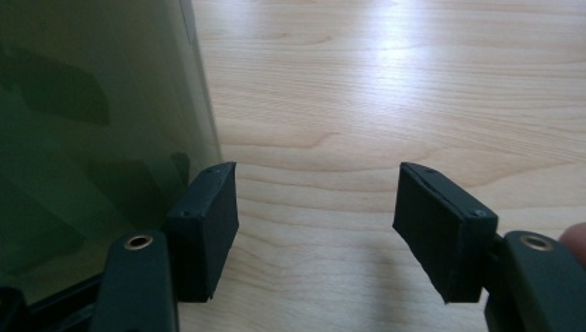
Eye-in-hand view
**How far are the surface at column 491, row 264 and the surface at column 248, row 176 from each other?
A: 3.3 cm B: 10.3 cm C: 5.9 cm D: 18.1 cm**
B

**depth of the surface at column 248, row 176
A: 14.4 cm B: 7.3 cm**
A

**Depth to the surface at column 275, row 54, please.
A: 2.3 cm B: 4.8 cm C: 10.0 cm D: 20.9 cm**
D

